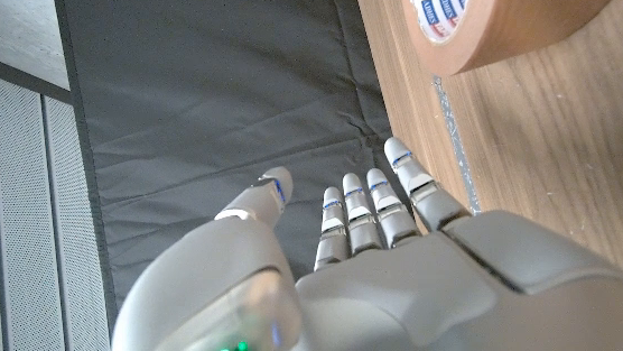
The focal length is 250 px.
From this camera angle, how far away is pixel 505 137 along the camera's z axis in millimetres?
176

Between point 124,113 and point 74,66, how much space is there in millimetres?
226

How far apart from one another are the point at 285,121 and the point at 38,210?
1423 millimetres

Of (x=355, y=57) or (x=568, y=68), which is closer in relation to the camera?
(x=568, y=68)

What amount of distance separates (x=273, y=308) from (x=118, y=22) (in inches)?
38.62

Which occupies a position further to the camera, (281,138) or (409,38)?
(281,138)

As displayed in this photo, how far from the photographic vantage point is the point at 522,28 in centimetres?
10.0

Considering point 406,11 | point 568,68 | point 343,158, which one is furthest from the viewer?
point 343,158

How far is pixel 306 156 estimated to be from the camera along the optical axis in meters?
0.604

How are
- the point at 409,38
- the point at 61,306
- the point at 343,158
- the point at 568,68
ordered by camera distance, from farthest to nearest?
the point at 61,306
the point at 343,158
the point at 409,38
the point at 568,68

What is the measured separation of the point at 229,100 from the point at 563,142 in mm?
653

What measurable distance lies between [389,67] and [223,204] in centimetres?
47.8

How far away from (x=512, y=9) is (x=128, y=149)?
0.853 meters

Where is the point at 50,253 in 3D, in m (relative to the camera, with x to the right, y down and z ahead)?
(-1.226, 0.343, 1.216)

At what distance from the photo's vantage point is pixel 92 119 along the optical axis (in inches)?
29.80

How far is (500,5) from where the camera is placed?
0.091 meters

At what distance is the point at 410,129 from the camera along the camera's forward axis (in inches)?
15.86

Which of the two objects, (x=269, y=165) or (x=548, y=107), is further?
(x=269, y=165)

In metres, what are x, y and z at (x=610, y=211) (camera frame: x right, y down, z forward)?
(0.143, 0.016, 0.111)

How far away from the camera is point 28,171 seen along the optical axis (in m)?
1.291

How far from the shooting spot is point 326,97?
1.997 ft

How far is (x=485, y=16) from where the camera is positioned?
0.096 meters

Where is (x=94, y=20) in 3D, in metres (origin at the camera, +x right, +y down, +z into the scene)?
(-0.625, -0.409, 0.779)
